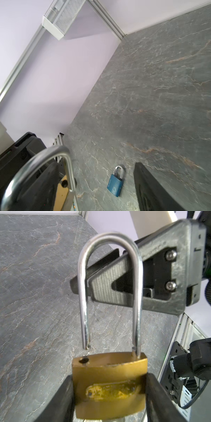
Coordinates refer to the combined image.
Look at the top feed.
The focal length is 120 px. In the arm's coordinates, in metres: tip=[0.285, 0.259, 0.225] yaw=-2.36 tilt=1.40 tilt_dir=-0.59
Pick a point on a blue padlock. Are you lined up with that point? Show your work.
Blue padlock: pixel (115, 182)
Where the gripper would land, going straight down: (94, 169)
Error right in the image ≈ -0.147 m, after correcting for the viewing angle (in raw pixels, the point is right of the landing spot)
Error up in the image ≈ 0.060 m, after correcting for the viewing angle (in raw pixels, the point is below the landing spot)
Image right, in the arm's axes = (cos(yaw), sin(yaw)) = (cos(-2.36), sin(-2.36)) = (-0.710, -0.704)
Image up, in the arm's axes = (-sin(yaw), cos(yaw)) = (0.704, -0.710)
Move = error right × image right + error up × image up = -0.147 × (-0.710, -0.704) + 0.060 × (0.704, -0.710) = (0.147, 0.061) m
Target = tip + move = (0.285, 0.259) + (0.147, 0.061) = (0.432, 0.320) m
Length of the move = √(0.147² + 0.061²) = 0.159 m
Lined up (within 0.02 m)? 0.159 ≥ 0.02, so no
